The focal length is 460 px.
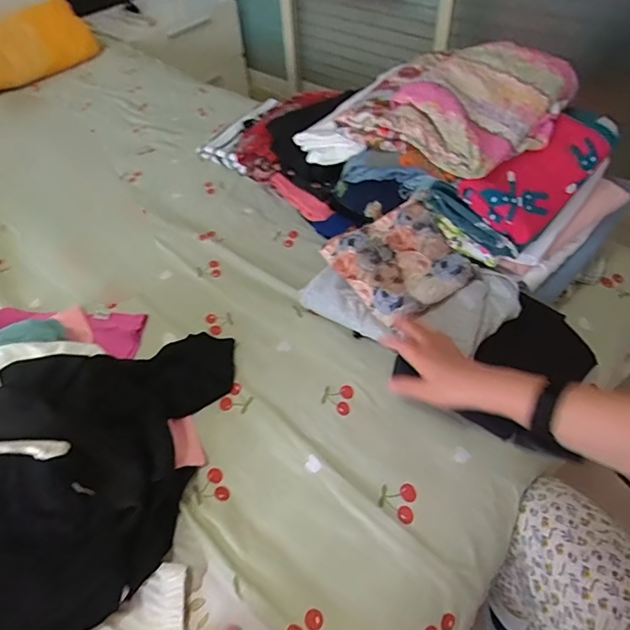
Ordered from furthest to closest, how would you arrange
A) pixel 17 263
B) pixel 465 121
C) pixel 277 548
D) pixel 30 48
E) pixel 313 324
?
1. pixel 30 48
2. pixel 17 263
3. pixel 313 324
4. pixel 465 121
5. pixel 277 548

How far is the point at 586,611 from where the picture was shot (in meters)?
0.475

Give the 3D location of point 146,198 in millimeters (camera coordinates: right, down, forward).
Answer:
(-368, -254, 1011)

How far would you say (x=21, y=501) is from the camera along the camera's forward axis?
1.511ft

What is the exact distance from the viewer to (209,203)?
3.257 ft

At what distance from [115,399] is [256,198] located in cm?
56.4

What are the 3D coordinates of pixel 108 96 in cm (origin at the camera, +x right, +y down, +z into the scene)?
(-62.0, -65.6, 139.4)

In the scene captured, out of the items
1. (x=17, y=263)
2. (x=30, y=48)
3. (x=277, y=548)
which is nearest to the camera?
(x=277, y=548)

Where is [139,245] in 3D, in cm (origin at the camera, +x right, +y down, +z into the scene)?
(-33.3, -13.1, 87.7)

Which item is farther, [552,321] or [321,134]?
[321,134]

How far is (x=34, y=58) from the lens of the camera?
1.518m

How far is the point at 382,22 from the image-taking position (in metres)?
1.877

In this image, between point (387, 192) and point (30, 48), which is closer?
point (387, 192)

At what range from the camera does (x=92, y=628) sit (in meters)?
0.459

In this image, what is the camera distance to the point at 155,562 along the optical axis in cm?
49.4

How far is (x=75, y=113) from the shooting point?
52.25 inches

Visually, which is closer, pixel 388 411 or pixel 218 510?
pixel 218 510

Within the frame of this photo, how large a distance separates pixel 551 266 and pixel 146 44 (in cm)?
192.4

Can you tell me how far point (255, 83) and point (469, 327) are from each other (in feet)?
6.397

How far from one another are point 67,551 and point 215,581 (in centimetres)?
15.6

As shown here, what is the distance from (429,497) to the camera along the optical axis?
552mm

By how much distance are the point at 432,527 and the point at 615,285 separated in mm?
565

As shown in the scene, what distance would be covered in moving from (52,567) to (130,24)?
210.6 cm
